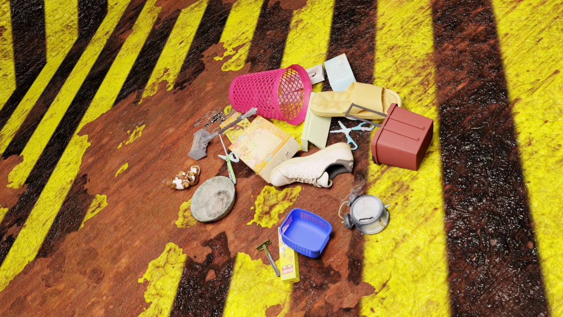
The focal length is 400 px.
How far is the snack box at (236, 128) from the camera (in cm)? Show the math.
Edge pixels: (226, 136), (247, 118)
Physical span across the line of sight ≈ 9.2 cm
Span in pixels = √((247 − 226)² + (136 − 118)²) = 28 px
Distance from the camera = focal length × physical span ÷ span in pixels = 400 × 9.2 ÷ 28 = 131.4 cm
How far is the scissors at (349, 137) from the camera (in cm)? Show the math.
Edge pixels: (373, 125), (352, 150)
Physical span across the line of sight ≈ 9.3 cm
Span in pixels = √((373 − 352)² + (150 − 125)²) = 33 px
Distance from the camera = focal length × physical span ÷ span in pixels = 400 × 9.3 ÷ 33 = 112.7 cm
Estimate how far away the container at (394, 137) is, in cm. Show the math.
Edge pixels: (348, 116), (426, 117)
Physical span across the line of sight ≈ 20.3 cm
Span in pixels = √((426 − 348)² + (117 − 116)²) = 78 px
Distance from the camera = focal length × physical span ÷ span in pixels = 400 × 20.3 ÷ 78 = 104.1 cm
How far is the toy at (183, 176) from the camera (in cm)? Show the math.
Edge pixels: (167, 185), (200, 170)
Physical span across the line of sight ≈ 11.9 cm
Span in pixels = √((200 − 167)² + (185 − 170)²) = 36 px
Distance from the camera = focal length × physical span ÷ span in pixels = 400 × 11.9 ÷ 36 = 132.2 cm
